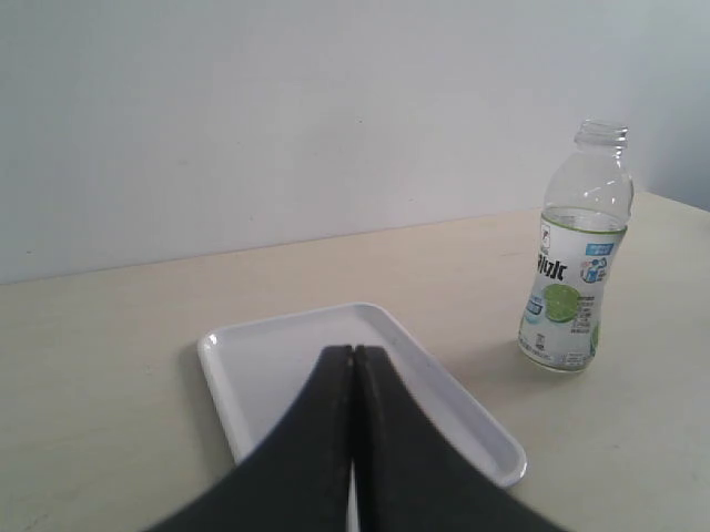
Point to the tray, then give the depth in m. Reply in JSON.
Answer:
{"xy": [466, 413], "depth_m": 0.437}

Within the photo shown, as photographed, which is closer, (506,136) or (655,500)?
(655,500)

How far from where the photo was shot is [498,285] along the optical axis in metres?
0.663

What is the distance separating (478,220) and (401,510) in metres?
0.837

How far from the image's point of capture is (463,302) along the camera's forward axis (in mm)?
617

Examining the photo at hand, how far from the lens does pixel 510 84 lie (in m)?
0.804

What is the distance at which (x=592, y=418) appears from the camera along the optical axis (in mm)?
448

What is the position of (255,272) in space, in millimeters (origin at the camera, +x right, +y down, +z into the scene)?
(-118, 37, 661)

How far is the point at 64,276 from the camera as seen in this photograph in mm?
631

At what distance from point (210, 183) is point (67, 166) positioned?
15.2 cm

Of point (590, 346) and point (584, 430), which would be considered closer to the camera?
point (584, 430)

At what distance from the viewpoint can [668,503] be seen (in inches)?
14.67

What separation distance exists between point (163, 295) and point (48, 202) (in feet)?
0.516

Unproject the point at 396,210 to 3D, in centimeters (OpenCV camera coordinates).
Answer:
(6.4, -4.7, 80.5)

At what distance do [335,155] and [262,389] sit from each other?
1.188ft

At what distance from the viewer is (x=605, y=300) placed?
641mm

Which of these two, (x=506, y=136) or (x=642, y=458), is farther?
(x=506, y=136)

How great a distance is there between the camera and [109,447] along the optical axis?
0.393 meters

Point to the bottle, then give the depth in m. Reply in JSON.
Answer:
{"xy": [577, 272], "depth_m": 0.469}
